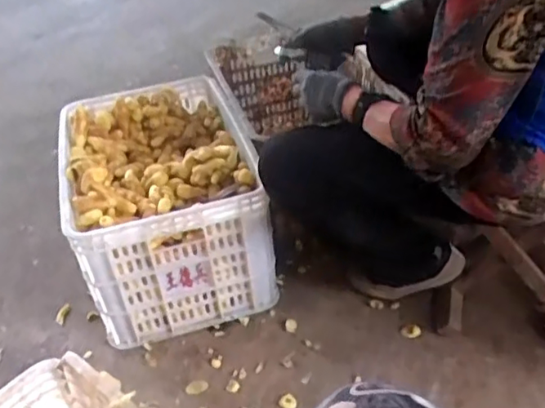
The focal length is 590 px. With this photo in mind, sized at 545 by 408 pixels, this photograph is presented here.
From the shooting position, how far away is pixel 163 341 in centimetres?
111.1

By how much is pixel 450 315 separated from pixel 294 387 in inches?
12.00

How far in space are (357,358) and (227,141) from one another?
486 millimetres

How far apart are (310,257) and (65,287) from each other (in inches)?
20.15

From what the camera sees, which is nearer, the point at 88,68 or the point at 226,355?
the point at 226,355

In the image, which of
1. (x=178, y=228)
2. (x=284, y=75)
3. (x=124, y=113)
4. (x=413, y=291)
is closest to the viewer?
(x=178, y=228)

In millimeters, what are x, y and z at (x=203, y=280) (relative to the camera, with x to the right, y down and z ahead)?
(-125, 139, 1066)

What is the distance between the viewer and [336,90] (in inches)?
36.90

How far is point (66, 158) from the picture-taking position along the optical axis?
111.8 centimetres

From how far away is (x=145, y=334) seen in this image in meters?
1.096

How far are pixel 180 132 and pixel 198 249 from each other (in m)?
0.332

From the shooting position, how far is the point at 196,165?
110.6 centimetres

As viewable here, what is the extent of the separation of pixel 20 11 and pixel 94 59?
0.485m

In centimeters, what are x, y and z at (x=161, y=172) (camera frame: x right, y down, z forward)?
(-20.4, -5.8, 107.6)

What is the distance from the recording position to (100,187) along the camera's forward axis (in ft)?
3.329

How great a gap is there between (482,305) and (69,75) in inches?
55.55

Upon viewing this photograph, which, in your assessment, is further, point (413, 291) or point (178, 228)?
point (413, 291)

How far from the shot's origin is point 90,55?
191.6 centimetres

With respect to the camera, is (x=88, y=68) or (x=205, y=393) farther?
(x=88, y=68)

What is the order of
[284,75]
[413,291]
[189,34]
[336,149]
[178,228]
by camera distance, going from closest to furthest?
[336,149]
[178,228]
[413,291]
[284,75]
[189,34]

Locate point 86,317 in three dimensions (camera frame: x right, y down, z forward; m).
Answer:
(-0.369, 0.224, 1.159)

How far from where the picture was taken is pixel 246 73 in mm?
1379

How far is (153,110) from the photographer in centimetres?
122.0
